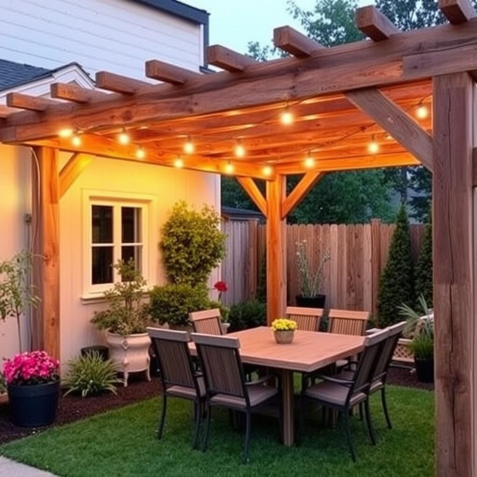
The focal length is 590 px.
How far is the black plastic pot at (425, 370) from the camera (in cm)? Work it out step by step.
Edge pixels: (424, 358), (424, 382)
Real span ≈ 27.5 cm
Span in the image = 382 - 358 = 24 px
Distance from the camera = focal length * real span / span in the image = 590 * 27.5 / 24 = 676.0 cm
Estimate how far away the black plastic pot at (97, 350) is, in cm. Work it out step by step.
Edge pixels: (80, 349), (109, 354)
Real span ≈ 34.3 cm
Span in the image = sqrt((109 - 80)^2 + (354 - 349)^2) = 29 px
Distance from the camera = focal length * real span / span in the image = 590 * 34.3 / 29 = 697.8 cm
